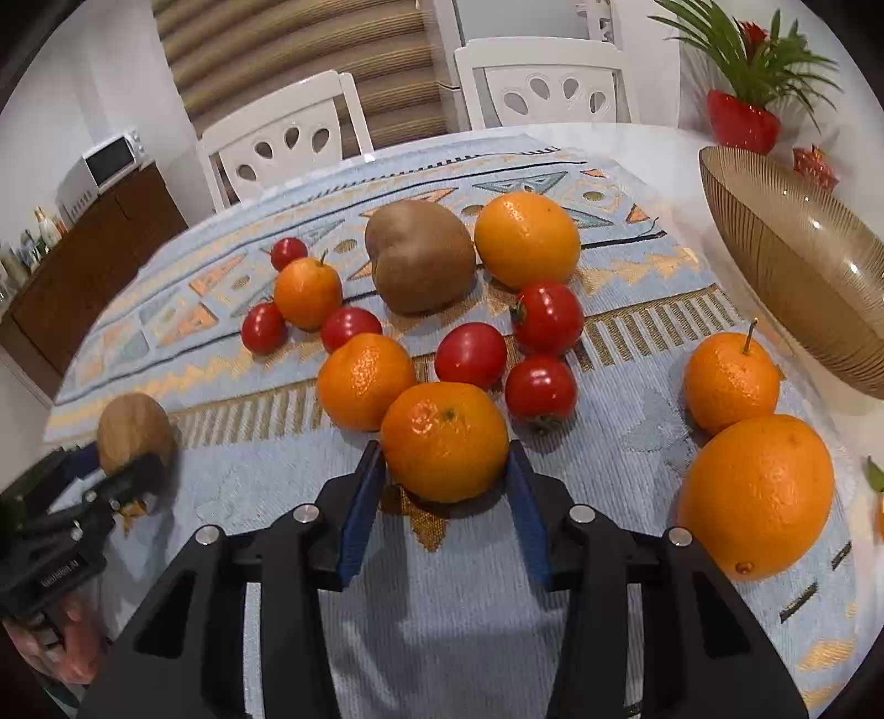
**Question:** Trimming the picture strip by strip from its bottom, does the brown kiwi fruit near (421,253) survive longer than the large orange near (443,433)?
**Answer:** Yes

**Question:** Pulling a blind down over this picture from the top, which disappears first: the large orange near (443,433) or the brown kiwi fruit near (421,253)?
**Answer:** The brown kiwi fruit

